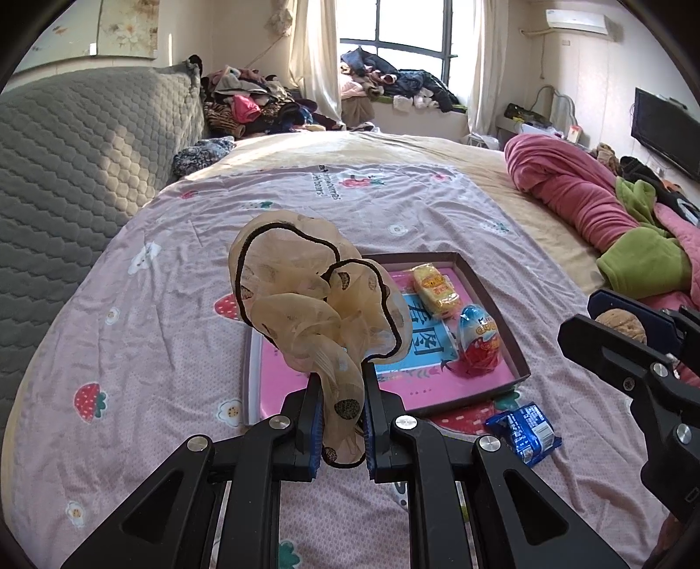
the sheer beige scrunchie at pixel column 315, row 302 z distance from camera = 0.101 m
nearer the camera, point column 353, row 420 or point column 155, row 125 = point column 353, row 420
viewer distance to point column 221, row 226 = 0.476 m
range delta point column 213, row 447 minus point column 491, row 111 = -2.006 m
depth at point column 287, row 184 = 0.628 m
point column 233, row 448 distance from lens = 0.070 m
